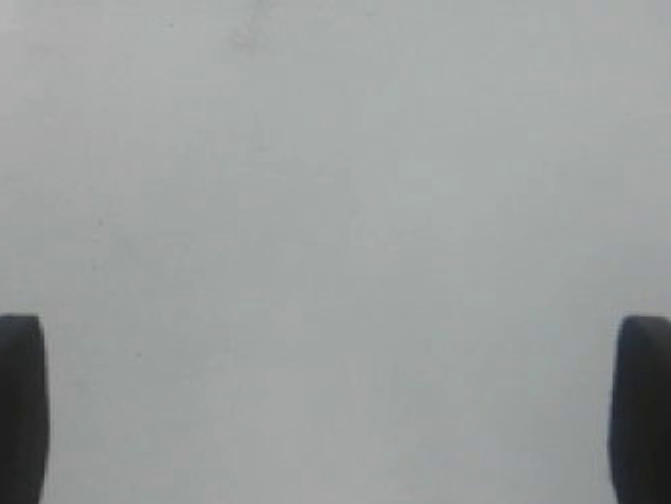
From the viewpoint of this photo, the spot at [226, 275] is 41.4 centimeters away.
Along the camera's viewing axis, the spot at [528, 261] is 42.5 centimeters out.
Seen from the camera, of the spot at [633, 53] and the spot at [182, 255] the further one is the spot at [633, 53].
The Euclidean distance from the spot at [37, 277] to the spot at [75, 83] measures 10.9 centimeters.
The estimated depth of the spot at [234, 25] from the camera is 50.0 centimeters.
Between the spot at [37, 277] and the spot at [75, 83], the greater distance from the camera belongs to the spot at [75, 83].
